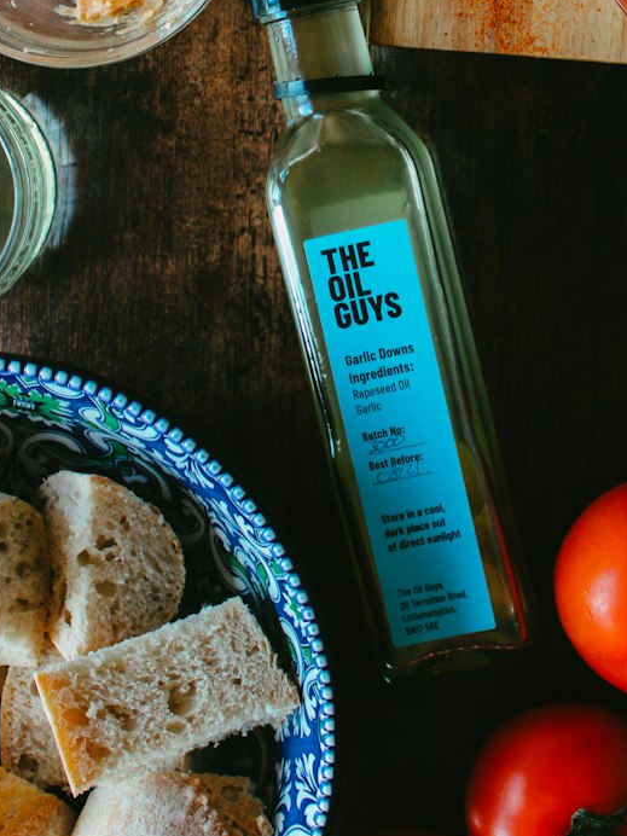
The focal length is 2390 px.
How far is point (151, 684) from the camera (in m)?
0.715
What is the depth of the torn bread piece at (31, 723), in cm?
73.9
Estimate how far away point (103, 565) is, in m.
0.731
